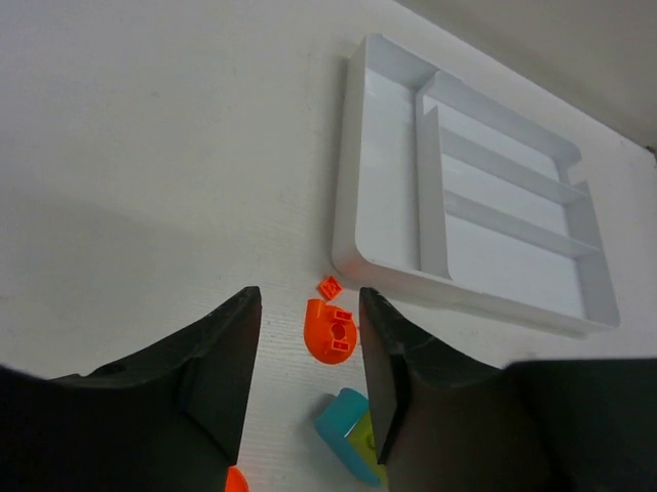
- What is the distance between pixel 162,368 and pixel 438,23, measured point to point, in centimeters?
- It comes to 64.2 centimeters.
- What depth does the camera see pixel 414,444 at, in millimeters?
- 71 millimeters, roughly.
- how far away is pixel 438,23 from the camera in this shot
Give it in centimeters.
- Depth: 57.6 centimeters.
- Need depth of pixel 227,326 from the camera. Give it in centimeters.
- Pixel 227,326 sits about 10.4 centimeters away.
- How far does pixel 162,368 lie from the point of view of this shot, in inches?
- Maybe 3.0 inches.
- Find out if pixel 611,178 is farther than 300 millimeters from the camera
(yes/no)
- Yes.
